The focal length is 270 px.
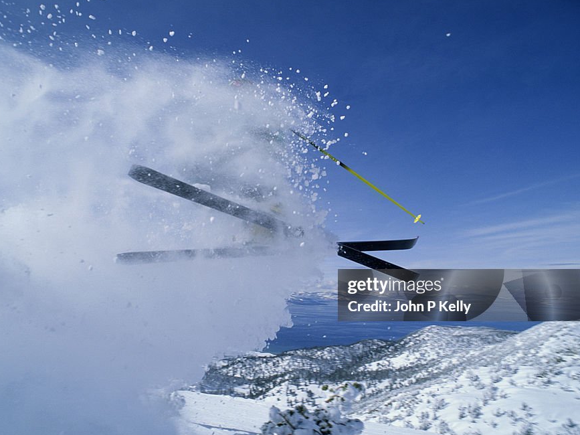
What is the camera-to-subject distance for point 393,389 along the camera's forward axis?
879 inches

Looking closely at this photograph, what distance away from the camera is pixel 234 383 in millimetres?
32754

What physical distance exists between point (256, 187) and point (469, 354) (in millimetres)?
28714

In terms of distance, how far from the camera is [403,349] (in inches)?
1398

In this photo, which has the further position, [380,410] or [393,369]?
[393,369]

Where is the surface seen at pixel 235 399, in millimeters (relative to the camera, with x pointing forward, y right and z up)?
(12442, -2606, -8517)

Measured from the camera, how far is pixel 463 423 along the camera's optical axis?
12269 mm

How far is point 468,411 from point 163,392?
1370 cm

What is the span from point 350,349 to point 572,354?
93.6 feet

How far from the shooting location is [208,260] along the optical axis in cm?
799

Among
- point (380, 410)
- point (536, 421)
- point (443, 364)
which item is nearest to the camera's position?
point (536, 421)

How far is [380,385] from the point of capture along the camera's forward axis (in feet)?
78.0

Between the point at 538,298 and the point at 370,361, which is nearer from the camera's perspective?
the point at 538,298

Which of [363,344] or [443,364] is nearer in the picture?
[443,364]

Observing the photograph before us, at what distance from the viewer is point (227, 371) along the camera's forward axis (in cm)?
3744

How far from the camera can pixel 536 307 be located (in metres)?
18.7

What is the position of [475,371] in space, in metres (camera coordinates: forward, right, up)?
(18.14, 11.62, -9.83)

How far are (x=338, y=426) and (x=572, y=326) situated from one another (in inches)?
858

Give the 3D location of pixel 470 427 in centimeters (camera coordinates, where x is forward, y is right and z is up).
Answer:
(1188, 744, -877)

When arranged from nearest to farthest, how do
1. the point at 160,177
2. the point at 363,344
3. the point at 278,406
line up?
the point at 160,177 → the point at 278,406 → the point at 363,344

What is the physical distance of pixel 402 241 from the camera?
8308 mm

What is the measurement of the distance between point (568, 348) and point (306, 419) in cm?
1972

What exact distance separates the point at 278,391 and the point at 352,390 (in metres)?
24.0
